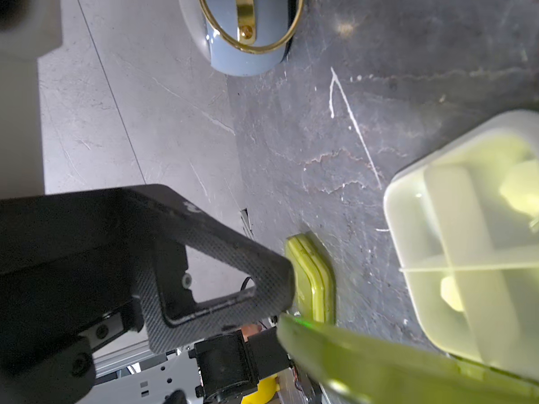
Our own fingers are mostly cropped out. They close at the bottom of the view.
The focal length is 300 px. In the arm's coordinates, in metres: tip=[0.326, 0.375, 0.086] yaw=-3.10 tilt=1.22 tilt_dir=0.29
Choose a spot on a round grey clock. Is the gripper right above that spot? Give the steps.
Round grey clock: at (251, 19)
Going straight down, the gripper lands at: (480, 325)
Error right in the image ≈ -0.164 m
Error up in the image ≈ 0.076 m
Image right, in the arm's axes = (cos(yaw), sin(yaw)) = (cos(-3.10), sin(-3.10)) = (-0.999, -0.042)
Image up, in the arm's axes = (-sin(yaw), cos(yaw)) = (0.042, -0.999)
Move = error right * image right + error up * image up = -0.164 * (-0.999, -0.042) + 0.076 * (0.042, -0.999) = (0.167, -0.069) m
New position = tip + move = (0.326, 0.375) + (0.167, -0.069) = (0.493, 0.306) m
Distance to move = sqrt(0.167^2 + (-0.069)^2) = 0.181 m
Lined up (within 0.02 m)? 0.181 >= 0.02, so no
